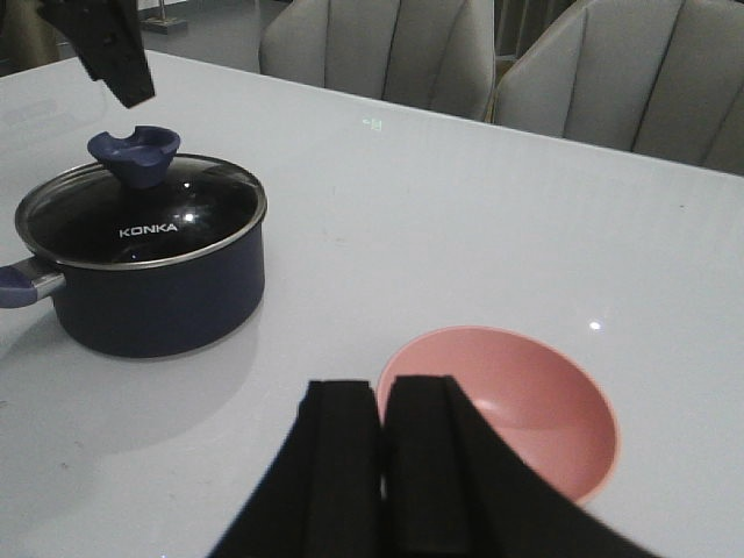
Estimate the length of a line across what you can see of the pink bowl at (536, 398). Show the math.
Real size: about 13.3 cm
Edges: (399, 352), (618, 449)
Apparent size = sqrt((618 - 399)^2 + (449 - 352)^2) = 240 px
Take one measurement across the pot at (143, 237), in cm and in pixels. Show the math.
Real size: about 17.1 cm
Edges: (94, 349), (184, 155)
Apparent size = sqrt((184 - 94)^2 + (349 - 155)^2) = 214 px
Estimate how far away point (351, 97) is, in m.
0.925
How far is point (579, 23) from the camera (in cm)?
100.5
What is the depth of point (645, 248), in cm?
59.3
